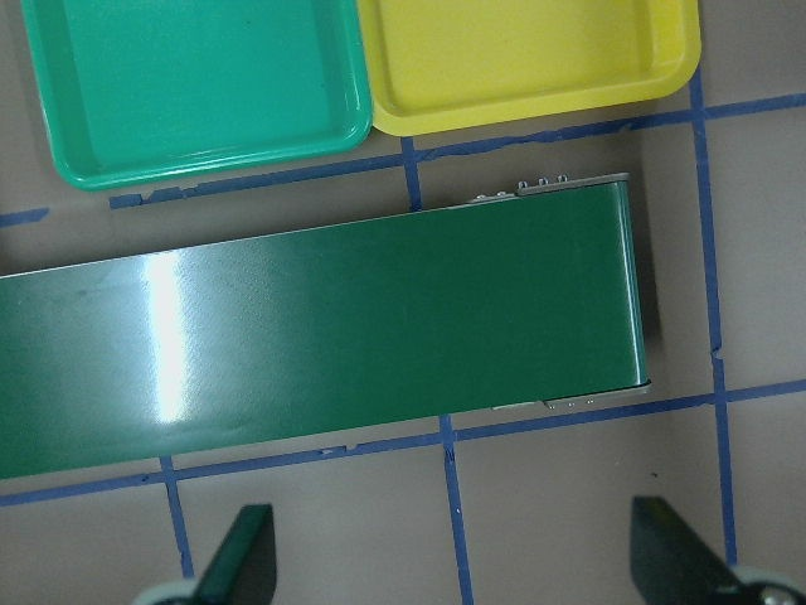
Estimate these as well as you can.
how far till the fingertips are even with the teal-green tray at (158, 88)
33.0 cm

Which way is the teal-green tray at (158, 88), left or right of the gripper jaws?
left

